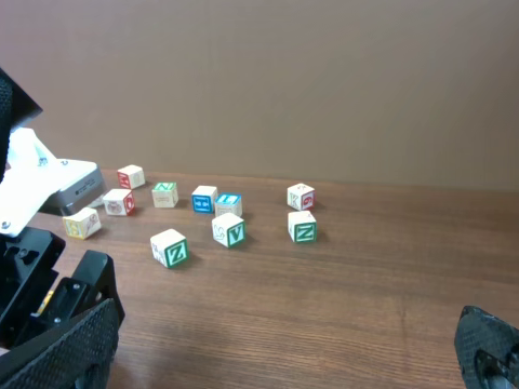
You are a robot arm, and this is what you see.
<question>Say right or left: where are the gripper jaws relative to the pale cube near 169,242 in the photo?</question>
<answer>Right</answer>
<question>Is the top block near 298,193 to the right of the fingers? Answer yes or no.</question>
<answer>Yes</answer>
